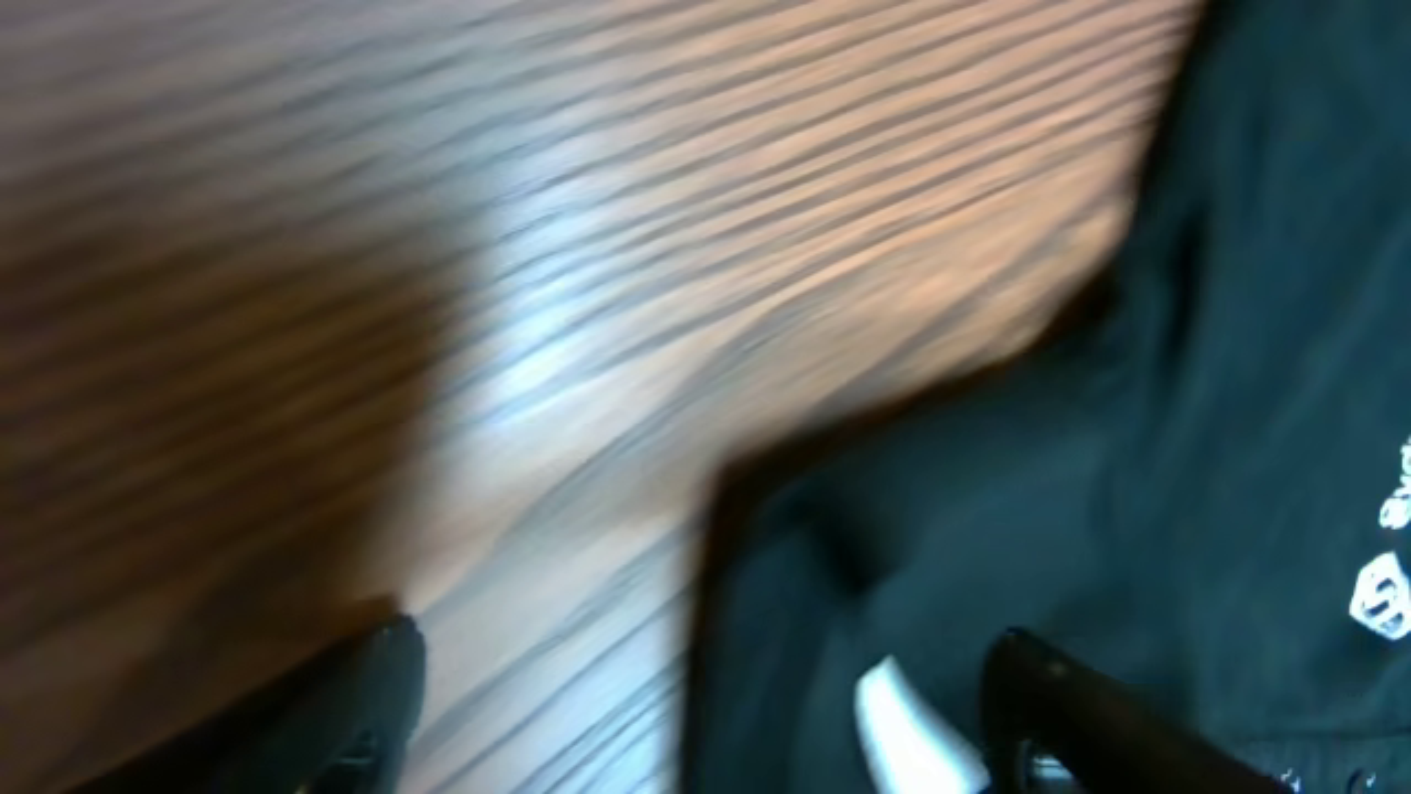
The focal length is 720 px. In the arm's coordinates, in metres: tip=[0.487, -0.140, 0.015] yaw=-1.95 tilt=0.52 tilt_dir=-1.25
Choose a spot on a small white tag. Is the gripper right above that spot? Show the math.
Small white tag: pixel (1379, 609)
Going straight down, the gripper lands at: (645, 588)
Error right in the picture ≈ 0.225 m
Error up in the picture ≈ -0.041 m
Picture right, in the arm's axes = (cos(yaw), sin(yaw)) = (cos(-1.95), sin(-1.95)) = (-0.370, -0.929)
Picture up, in the arm's axes = (-sin(yaw), cos(yaw)) = (0.929, -0.370)
Move = error right × picture right + error up × picture up = 0.225 × (-0.370, -0.929) + (-0.041) × (0.929, -0.370) = (-0.121, -0.194) m
Goal = tip + move = (0.487, -0.140) + (-0.121, -0.194) = (0.366, -0.334) m
Length of the move = √((-0.121)² + (-0.194)²) = 0.229 m
Lined up (within 0.02 m)? 0.229 ≥ 0.02, so no
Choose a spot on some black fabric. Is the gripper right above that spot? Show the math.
Black fabric: pixel (1125, 503)
Going straight down, the gripper lands at: (645, 588)
Error right in the picture ≈ 0.113 m
Error up in the picture ≈ 0.002 m
Picture right, in the arm's axes = (cos(yaw), sin(yaw)) = (cos(-1.95), sin(-1.95)) = (-0.370, -0.929)
Picture up, in the arm's axes = (-sin(yaw), cos(yaw)) = (0.929, -0.370)
Move = error right × picture right + error up × picture up = 0.113 × (-0.370, -0.929) + 0.002 × (0.929, -0.370) = (-0.040, -0.106) m
Goal = tip + move = (0.487, -0.140) + (-0.040, -0.106) = (0.447, -0.246) m
Length of the move = √((-0.040)² + (-0.106)²) = 0.113 m
Lined up (within 0.02 m)? 0.113 ≥ 0.02, so no
